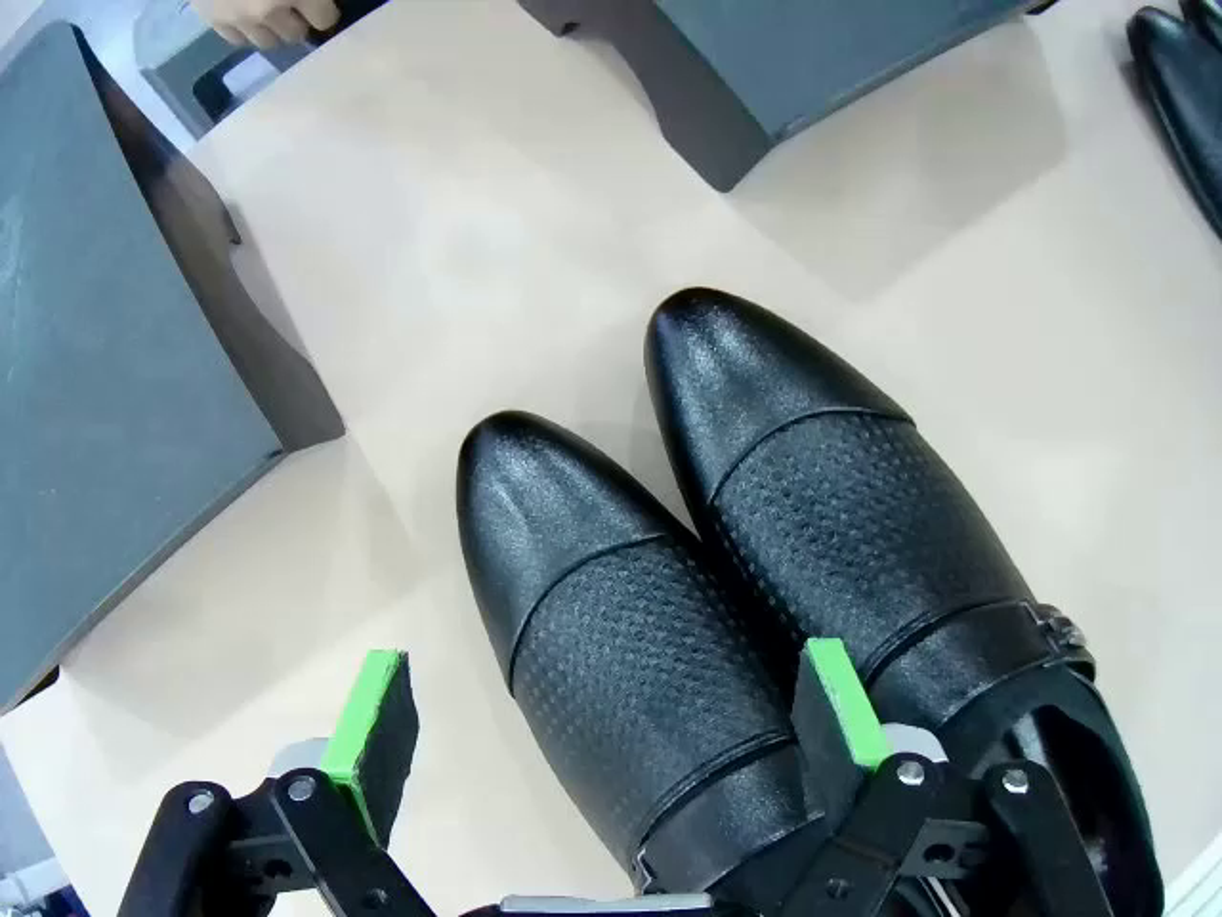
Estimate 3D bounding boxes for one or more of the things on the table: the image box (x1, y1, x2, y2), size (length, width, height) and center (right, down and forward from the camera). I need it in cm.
1. black leather shoe: [458, 413, 811, 892]; [14.5, 7.2, 9.1]; [-0.5, 4.9, 20.6] cm

